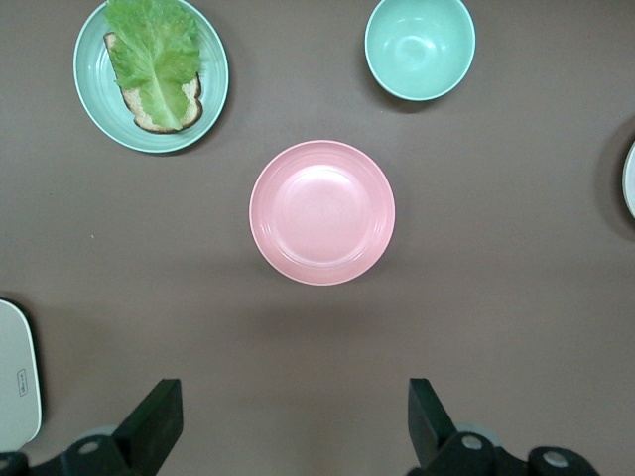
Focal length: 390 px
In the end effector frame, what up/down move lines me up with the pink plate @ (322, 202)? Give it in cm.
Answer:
up: 8.4 cm
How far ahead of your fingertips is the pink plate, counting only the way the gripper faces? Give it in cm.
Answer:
37.9 cm
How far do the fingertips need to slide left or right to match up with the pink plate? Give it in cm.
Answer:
right: 1.3 cm
